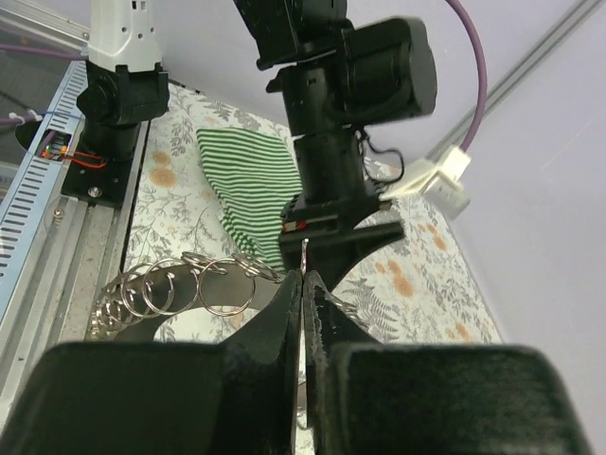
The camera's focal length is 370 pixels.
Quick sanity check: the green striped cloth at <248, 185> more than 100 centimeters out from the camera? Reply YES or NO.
NO.

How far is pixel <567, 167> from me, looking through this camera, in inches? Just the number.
28.6

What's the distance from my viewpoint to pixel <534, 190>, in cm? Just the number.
77.8

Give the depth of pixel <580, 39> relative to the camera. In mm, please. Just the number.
754

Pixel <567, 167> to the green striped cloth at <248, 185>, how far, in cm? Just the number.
62.7

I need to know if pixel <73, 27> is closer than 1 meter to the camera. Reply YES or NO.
YES.

